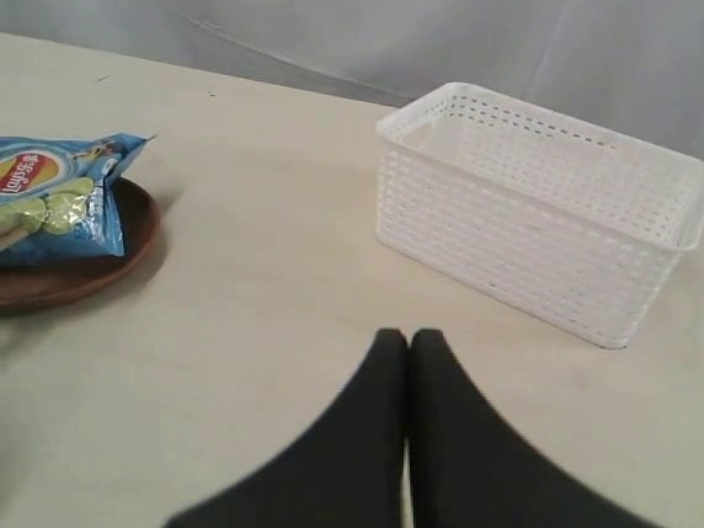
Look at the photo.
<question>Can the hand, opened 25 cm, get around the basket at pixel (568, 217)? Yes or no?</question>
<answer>Yes.</answer>
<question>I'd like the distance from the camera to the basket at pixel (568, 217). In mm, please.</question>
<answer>358 mm.</answer>
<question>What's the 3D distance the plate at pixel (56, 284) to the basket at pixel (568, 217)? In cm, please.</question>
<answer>31.3 cm.</answer>
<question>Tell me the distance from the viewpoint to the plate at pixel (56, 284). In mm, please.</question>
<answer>375 mm.</answer>
